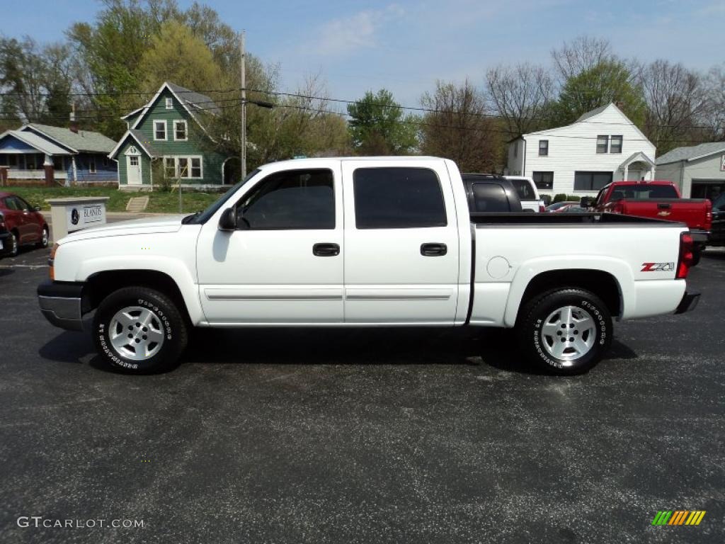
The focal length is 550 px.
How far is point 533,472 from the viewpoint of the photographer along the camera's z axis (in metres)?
3.29

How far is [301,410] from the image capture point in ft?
13.7

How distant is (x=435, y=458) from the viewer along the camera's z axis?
344cm

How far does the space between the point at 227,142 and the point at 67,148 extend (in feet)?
56.6

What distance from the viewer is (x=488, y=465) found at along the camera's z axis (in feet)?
11.0

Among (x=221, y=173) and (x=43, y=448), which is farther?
(x=221, y=173)

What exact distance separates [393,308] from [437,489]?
185cm

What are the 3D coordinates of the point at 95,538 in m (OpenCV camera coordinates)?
(-1.30, 1.30, 2.67)

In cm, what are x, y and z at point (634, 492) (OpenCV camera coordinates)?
(154, 124, 308)

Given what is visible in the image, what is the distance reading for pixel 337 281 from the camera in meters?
4.63

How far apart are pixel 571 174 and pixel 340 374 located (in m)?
42.3

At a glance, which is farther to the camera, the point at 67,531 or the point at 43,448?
the point at 43,448

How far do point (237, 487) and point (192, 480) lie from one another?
11.6 inches

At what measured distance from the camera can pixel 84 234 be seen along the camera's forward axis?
4.89 meters

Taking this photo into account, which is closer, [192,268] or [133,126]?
[192,268]

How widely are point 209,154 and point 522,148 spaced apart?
2424cm

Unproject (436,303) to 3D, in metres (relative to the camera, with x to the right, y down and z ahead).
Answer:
(0.63, 0.27, 4.68)

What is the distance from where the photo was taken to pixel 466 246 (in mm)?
4590

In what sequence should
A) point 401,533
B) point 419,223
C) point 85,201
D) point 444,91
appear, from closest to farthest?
point 401,533
point 419,223
point 85,201
point 444,91

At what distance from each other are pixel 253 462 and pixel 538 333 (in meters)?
2.73

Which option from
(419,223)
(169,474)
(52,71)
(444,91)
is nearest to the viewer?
(169,474)

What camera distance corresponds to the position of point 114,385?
470cm

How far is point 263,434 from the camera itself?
3.77 m
